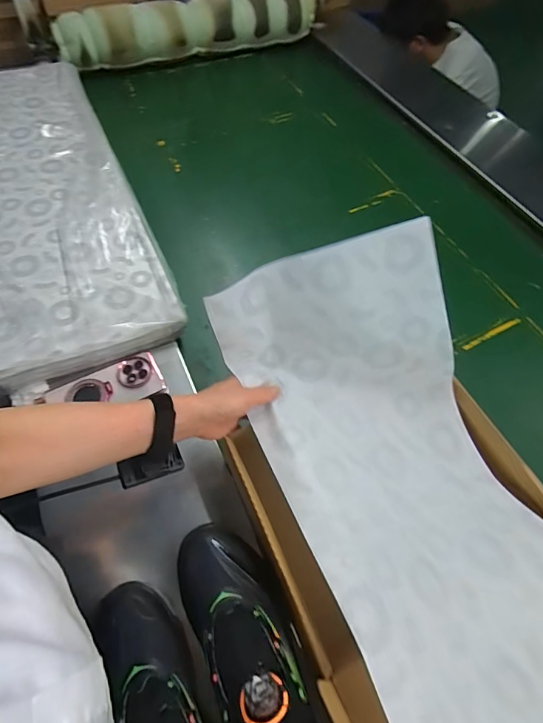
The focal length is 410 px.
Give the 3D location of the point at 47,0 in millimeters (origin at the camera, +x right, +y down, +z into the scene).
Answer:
(-617, -997, 992)

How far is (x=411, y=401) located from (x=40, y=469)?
1.431 ft

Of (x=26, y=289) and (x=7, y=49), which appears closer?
(x=26, y=289)

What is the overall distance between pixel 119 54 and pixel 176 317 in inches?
36.84

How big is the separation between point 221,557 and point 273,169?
86.9cm

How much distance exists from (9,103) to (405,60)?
135.8 cm

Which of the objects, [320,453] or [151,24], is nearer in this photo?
[320,453]

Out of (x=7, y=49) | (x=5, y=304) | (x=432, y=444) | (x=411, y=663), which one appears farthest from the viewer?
(x=7, y=49)

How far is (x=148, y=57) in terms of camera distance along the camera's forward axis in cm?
108.4

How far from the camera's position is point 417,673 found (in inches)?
15.15

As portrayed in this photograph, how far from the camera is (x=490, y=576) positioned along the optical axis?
0.465 m

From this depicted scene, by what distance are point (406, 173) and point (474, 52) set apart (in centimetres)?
79.7

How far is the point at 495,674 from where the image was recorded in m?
0.410

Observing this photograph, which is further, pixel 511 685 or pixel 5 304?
pixel 5 304

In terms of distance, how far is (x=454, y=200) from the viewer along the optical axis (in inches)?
37.01

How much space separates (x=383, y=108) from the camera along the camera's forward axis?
3.340ft

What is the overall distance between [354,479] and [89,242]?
561mm

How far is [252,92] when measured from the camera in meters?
1.050

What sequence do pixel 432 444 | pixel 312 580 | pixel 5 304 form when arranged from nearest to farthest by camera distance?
pixel 312 580 < pixel 432 444 < pixel 5 304

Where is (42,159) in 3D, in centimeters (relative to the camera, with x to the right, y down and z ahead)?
(-48.2, -42.5, 79.2)

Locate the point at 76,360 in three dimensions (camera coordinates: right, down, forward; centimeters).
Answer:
(-29.0, -0.4, 59.3)

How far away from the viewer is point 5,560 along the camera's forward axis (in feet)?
0.817

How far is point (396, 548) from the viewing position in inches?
17.67
